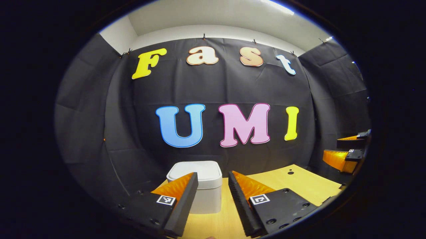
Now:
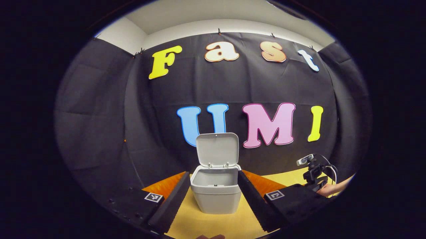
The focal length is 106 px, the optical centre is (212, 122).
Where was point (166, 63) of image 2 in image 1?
[150, 65]
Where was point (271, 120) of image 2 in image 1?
[246, 119]
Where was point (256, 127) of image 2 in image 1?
[232, 127]
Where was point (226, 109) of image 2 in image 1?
[203, 109]
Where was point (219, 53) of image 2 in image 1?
[200, 57]
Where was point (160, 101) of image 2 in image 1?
[140, 100]
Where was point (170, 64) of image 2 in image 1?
[153, 65]
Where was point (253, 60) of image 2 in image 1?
[231, 64]
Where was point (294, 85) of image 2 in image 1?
[269, 87]
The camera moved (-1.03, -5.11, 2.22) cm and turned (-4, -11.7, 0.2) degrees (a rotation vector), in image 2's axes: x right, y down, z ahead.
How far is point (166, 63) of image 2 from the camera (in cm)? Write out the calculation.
In image 1: (150, 65)
Lens distortion: too large to triangulate
Estimated depth ≈ 65.3 cm
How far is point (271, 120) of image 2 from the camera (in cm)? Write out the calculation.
In image 1: (246, 119)
Lens distortion: too large to triangulate
Estimated depth ≈ 59.3 cm
